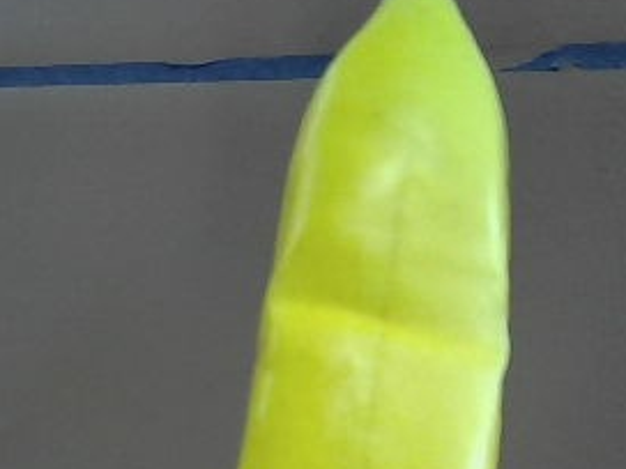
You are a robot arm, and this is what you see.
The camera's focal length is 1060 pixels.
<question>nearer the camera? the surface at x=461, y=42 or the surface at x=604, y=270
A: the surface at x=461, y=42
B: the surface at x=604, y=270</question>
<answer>A: the surface at x=461, y=42</answer>
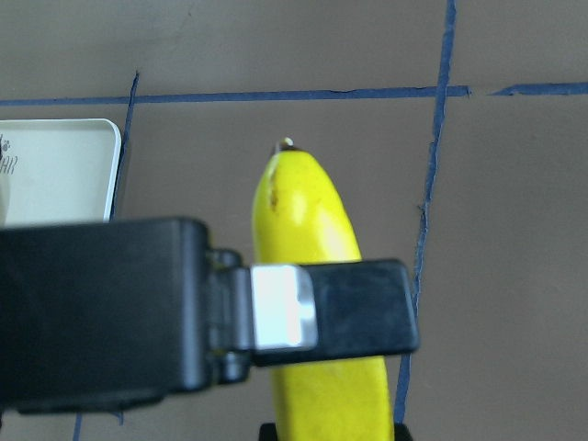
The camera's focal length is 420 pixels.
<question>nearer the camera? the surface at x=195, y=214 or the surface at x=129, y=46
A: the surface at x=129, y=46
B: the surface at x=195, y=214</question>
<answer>B: the surface at x=195, y=214</answer>
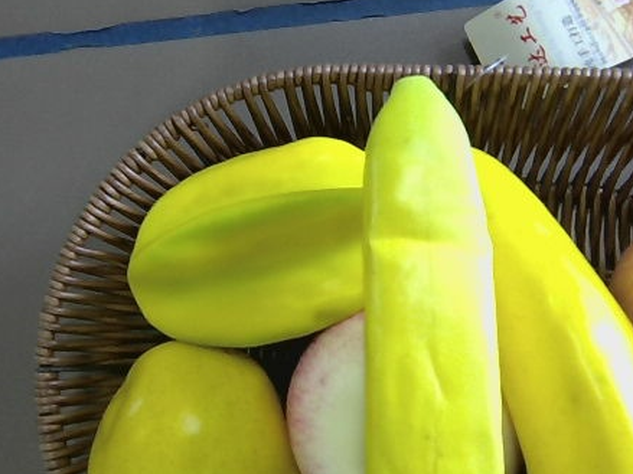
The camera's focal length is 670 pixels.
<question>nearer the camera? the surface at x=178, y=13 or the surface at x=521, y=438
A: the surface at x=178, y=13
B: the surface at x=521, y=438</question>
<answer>B: the surface at x=521, y=438</answer>
